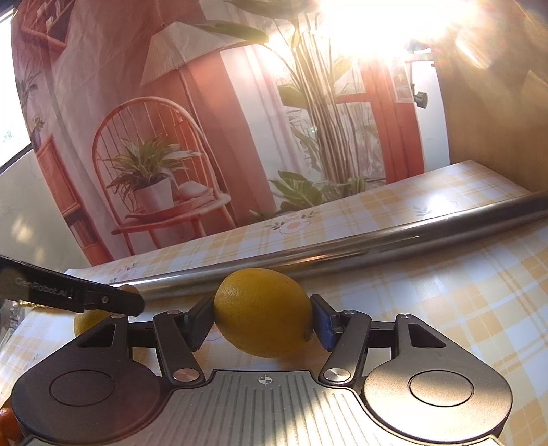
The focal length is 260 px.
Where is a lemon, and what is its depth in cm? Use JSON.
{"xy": [262, 312], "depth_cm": 12.0}
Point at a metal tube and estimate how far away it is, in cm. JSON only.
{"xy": [377, 247], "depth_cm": 19.3}
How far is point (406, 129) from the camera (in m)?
0.469
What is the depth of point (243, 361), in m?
0.170
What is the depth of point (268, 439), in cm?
3.8
